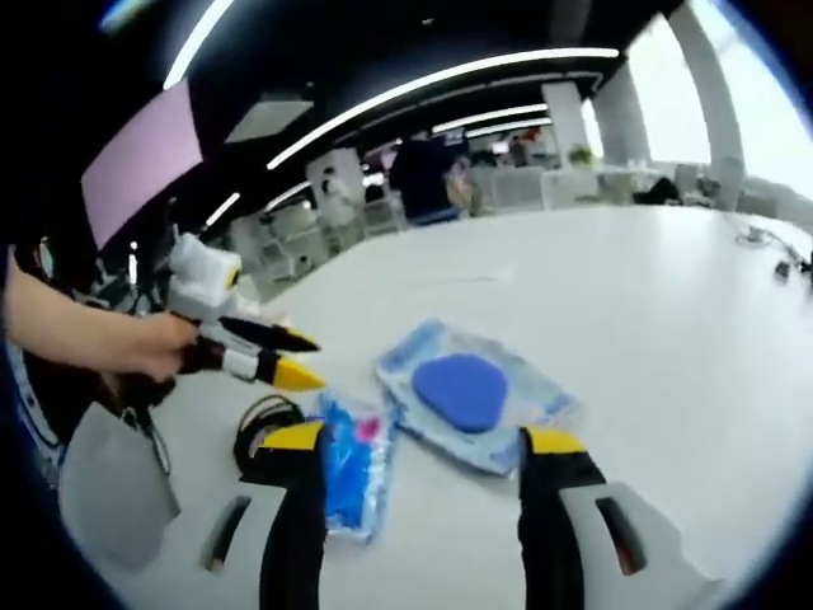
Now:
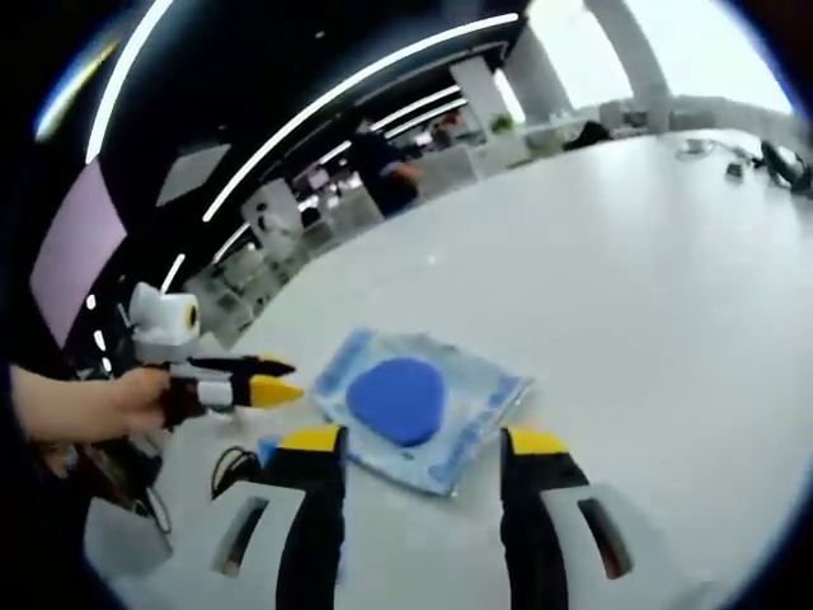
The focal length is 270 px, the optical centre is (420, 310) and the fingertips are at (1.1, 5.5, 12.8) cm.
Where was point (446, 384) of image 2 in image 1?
[509, 387]
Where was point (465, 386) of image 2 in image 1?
[526, 393]
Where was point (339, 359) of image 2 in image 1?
[411, 341]
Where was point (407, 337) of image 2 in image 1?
[479, 339]
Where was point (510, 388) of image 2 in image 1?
[564, 403]
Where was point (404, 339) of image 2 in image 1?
[476, 340]
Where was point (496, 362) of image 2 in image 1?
[555, 380]
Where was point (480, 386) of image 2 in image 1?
[540, 396]
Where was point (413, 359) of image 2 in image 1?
[482, 359]
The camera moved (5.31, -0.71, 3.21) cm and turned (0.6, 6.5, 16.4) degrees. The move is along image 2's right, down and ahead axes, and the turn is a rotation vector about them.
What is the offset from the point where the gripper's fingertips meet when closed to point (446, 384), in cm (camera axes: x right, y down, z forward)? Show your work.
In image 1: (509, 387)
Lens distortion: too large to triangulate
Depth ≈ 20.6 cm
Right of the camera ≈ 2.1 cm
Down from the camera ≈ 5.8 cm
From the fingertips = (right, down, depth) − fingertips = (2.1, 5.8, 20.6) − (1.1, 5.5, 12.8) = (1.0, 0.3, 7.8) cm
Is that point where the fingertips would close? no
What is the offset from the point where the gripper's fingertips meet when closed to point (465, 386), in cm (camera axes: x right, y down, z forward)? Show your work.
In image 1: (526, 393)
Lens distortion: too large to triangulate
Depth ≈ 19.5 cm
Right of the camera ≈ 3.4 cm
Down from the camera ≈ 5.8 cm
From the fingertips = (right, down, depth) − fingertips = (3.4, 5.8, 19.5) − (1.1, 5.5, 12.8) = (2.3, 0.3, 6.7) cm
Is that point where the fingertips would close? no
